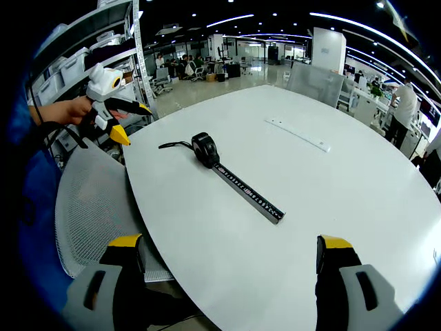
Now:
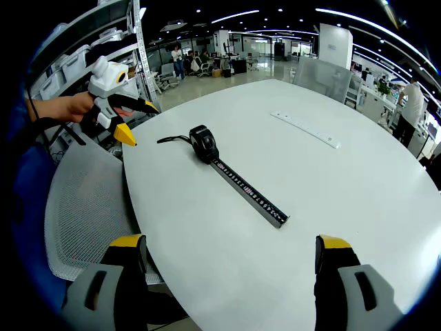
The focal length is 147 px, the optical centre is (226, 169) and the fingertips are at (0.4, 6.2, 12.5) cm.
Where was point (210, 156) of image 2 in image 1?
[211, 161]
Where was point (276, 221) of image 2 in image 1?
[274, 218]
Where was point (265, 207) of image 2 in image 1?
[263, 205]
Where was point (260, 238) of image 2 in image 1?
[260, 233]
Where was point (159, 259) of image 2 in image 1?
[168, 257]
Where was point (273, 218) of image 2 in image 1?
[271, 216]
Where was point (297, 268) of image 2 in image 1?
[294, 261]
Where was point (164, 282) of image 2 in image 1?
[173, 278]
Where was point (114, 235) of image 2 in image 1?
[119, 235]
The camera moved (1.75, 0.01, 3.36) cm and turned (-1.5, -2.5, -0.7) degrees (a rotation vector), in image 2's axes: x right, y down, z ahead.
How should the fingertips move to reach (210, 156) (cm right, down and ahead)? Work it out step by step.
In image 1: (211, 161)
Lens distortion: small
Corrected for the turn = (211, 161) rotated by (1.5, 2.5, 0.7) degrees = (218, 157)
Shift in x = 218 - 210 = 8 px, too small to triangulate
Estimated depth ≈ 36.7 cm
Right of the camera = (x - centre x) * depth / focal length = (210 - 226) * 36.7 / 147 = -4.0 cm
Down from the camera = (y - centre y) * depth / focal length = (156 - 169) * 36.7 / 147 = -3.2 cm
Offset = (right, down, depth) - fingertips = (-4.0, -3.2, 36.7) - (0.4, 6.2, 12.5) = (-4.4, -9.4, 24.2) cm
Between the fingers? no
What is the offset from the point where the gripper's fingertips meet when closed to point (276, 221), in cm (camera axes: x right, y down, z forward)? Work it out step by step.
In image 1: (274, 218)
Lens distortion: small
Corrected for the turn = (274, 218) rotated by (1.5, 2.5, 0.7) degrees = (280, 215)
Shift in y = 215 - 221 = -6 px, too small to triangulate
Estimated depth ≈ 24.4 cm
Right of the camera ≈ 9.1 cm
Down from the camera ≈ 9.6 cm
Offset = (right, down, depth) - fingertips = (9.1, 9.6, 24.4) - (0.4, 6.2, 12.5) = (8.7, 3.4, 11.9) cm
Between the fingers? no
